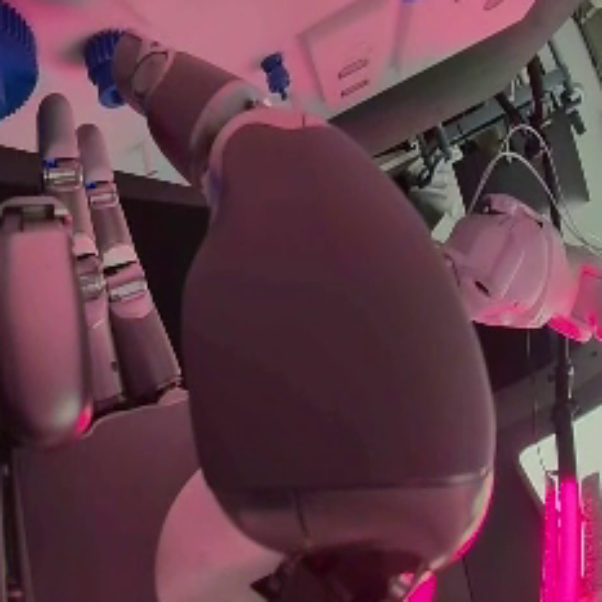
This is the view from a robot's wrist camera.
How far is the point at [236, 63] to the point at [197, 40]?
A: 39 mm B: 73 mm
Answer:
A
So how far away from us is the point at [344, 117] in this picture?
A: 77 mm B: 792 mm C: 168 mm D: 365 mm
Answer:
D
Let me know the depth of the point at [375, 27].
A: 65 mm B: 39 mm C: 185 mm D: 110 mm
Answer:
C
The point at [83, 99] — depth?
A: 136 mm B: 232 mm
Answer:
A
